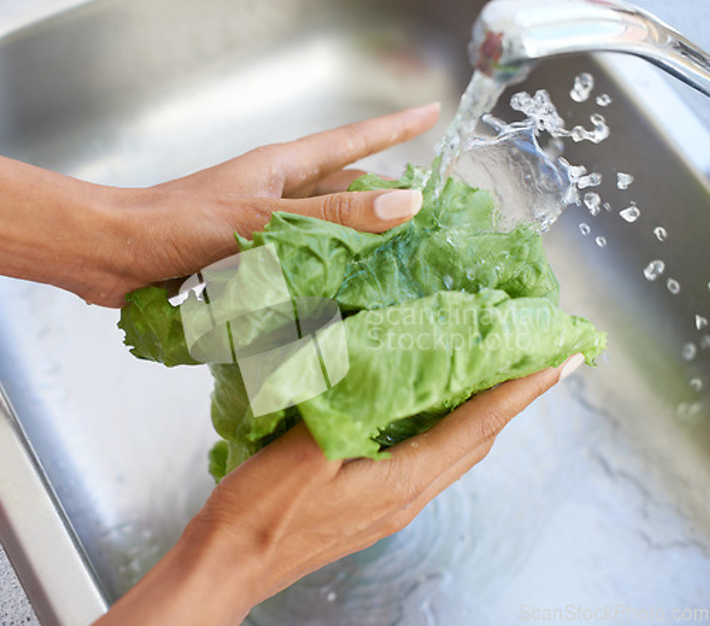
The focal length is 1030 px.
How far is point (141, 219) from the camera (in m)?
0.53
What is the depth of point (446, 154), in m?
0.51
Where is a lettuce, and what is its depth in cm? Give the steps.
Pixel: (392, 324)
Opposite edges: (137, 354), (554, 281)
Apparent size = sqrt((554 - 137)^2 + (354 - 281)^2) = 423 px
True size ≈ 19.0 cm
Depth = focal length * true size / apparent size = 1030 * 19.0 / 423 = 46.3 cm
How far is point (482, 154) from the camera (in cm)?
57.4
